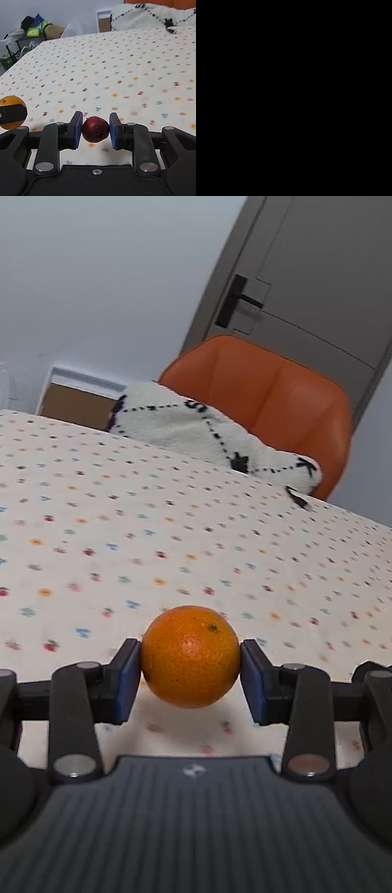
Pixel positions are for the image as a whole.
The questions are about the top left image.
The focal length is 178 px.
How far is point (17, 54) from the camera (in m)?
2.072
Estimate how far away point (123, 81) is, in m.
0.278
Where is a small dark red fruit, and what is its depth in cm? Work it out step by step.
Location: (95, 129)
Endpoints: (95, 116), (95, 143)
Apparent span = 143 − 116 = 27 px
True span ≈ 1.9 cm
Depth = focal length × true span ÷ apparent span = 178 × 1.9 ÷ 27 = 12.5 cm
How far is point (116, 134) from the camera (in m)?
0.096
